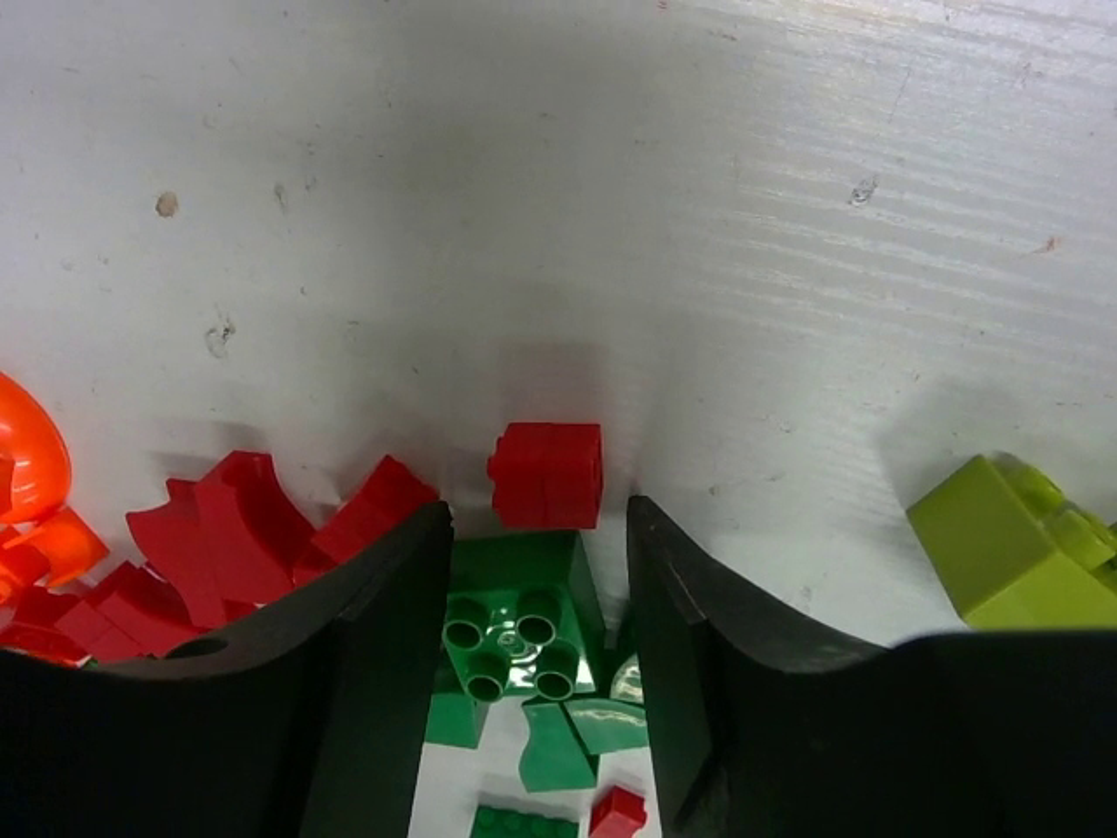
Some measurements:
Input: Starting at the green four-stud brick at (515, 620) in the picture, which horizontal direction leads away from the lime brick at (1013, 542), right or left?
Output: Left.
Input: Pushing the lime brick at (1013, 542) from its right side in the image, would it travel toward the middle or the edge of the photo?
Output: The middle.
